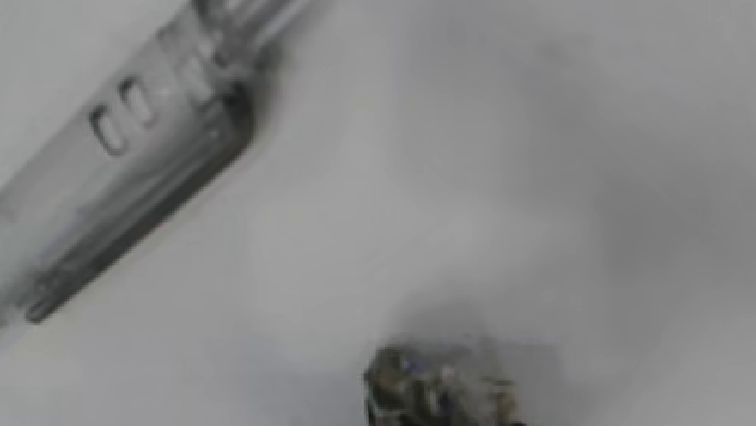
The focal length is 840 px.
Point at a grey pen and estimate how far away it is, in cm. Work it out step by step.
Position in the image: (109, 220)
Opposite edges: (89, 102), (188, 200)
Size in pixels = √((188 − 89)² + (200 − 102)²) = 139 px
True size ≈ 1.6 cm
Depth = focal length × true size ÷ size in pixels = 840 × 1.6 ÷ 139 = 9.7 cm
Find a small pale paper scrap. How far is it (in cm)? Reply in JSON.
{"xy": [437, 382], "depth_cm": 11.5}
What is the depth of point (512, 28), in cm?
10.0
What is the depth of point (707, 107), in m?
0.105
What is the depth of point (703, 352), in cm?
12.0
